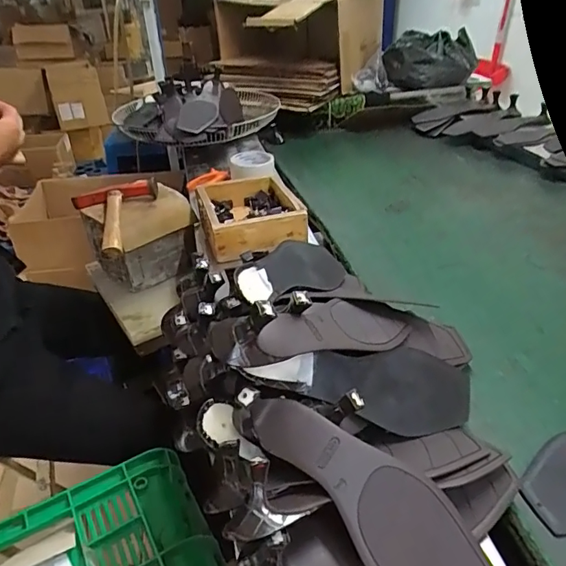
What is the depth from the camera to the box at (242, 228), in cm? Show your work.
Opposite edges: (202, 229), (306, 207)
Actual size across the view ~ 17.9 cm
Size in pixels = sqrt((306 - 202)**2 + (229 - 207)**2) = 106 px
Focal length ~ 480 px
Distance from the camera = focal length * actual size / size in pixels = 480 * 17.9 / 106 = 81.1 cm
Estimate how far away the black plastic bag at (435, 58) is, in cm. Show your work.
Opposite edges: (383, 62), (476, 54)
Actual size across the view ~ 31.7 cm
Size in pixels = sqrt((476 - 383)**2 + (62 - 54)**2) = 93 px
Distance from the camera = focal length * actual size / size in pixels = 480 * 31.7 / 93 = 163.6 cm
